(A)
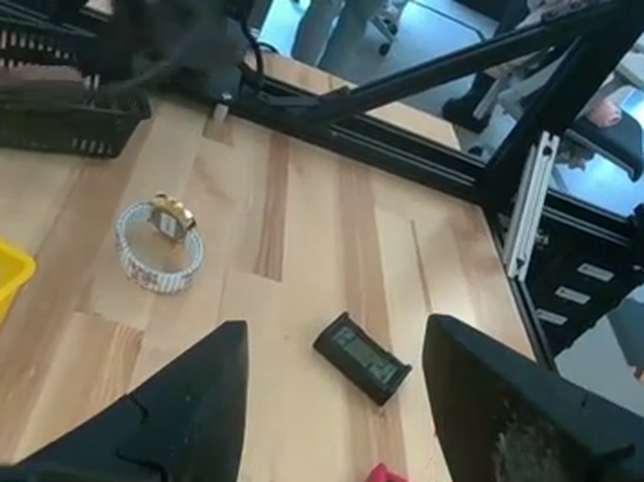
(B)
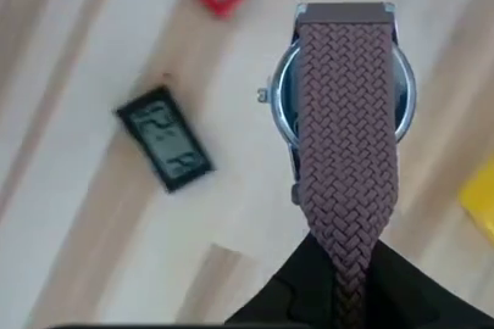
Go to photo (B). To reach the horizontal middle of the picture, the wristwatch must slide left.
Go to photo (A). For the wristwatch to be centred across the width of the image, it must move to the right.
